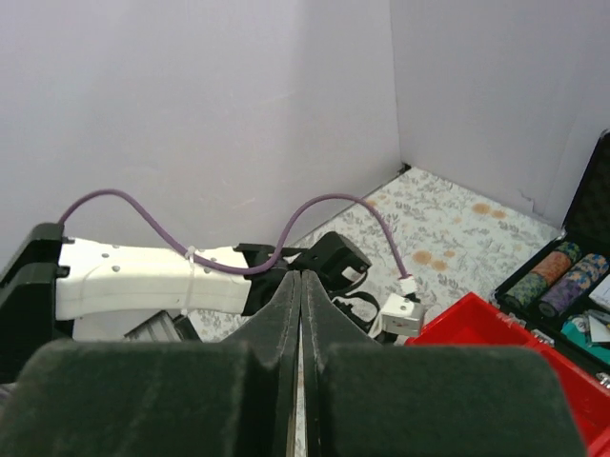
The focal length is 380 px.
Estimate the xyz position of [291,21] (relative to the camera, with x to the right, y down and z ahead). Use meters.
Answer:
(-0.027, -0.401, 0.705)

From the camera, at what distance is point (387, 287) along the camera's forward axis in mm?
751

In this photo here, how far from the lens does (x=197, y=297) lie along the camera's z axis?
1.252 ft

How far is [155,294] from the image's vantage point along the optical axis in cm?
36.1

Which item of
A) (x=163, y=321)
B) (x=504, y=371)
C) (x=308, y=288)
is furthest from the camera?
(x=163, y=321)

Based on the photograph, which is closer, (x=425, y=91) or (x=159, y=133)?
(x=159, y=133)

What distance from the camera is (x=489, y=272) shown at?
72.2 cm

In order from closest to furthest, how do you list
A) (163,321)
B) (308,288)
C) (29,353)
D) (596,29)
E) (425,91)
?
(308,288) → (29,353) → (596,29) → (163,321) → (425,91)

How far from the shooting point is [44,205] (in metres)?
0.602

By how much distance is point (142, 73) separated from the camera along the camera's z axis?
600 mm

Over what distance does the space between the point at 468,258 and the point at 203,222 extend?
553 millimetres

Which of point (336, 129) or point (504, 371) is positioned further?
point (336, 129)

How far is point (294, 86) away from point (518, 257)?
0.567 meters

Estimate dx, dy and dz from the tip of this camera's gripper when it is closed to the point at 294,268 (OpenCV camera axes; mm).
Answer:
(-12, 24, 295)

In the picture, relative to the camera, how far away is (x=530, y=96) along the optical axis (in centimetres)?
68.7

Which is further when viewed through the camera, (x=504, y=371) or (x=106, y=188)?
(x=106, y=188)

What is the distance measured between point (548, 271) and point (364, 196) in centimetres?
48.5

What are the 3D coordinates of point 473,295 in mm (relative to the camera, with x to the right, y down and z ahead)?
(271, 102, 602)

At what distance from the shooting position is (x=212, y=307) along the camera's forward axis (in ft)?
1.286

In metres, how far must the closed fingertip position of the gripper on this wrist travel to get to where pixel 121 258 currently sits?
0.269

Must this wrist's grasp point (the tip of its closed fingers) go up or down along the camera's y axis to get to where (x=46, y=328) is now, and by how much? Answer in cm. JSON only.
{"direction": "down", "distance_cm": 6.4}

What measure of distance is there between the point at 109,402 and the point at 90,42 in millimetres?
660

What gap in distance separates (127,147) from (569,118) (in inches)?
30.48

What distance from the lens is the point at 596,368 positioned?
1.723ft

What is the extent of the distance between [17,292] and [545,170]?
2.796ft

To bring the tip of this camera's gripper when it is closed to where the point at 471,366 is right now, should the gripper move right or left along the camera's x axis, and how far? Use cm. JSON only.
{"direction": "right", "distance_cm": 1.6}

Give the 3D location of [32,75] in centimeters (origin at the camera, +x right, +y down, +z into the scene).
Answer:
(-38.3, -22.1, 52.1)
